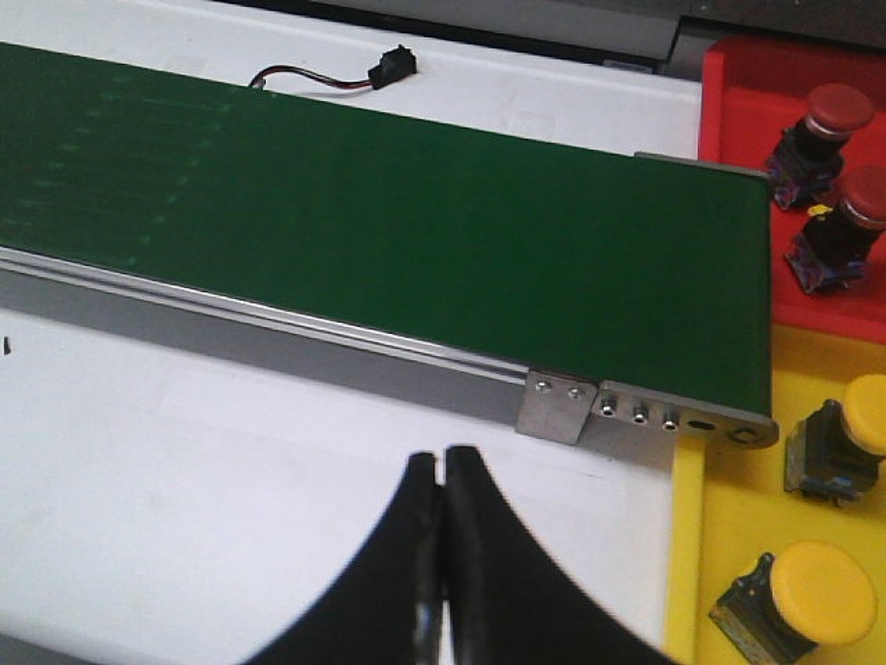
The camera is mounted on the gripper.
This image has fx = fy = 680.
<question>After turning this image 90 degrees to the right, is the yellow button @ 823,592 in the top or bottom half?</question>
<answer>bottom</answer>
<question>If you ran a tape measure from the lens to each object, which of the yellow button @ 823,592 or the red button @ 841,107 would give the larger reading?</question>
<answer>the red button</answer>
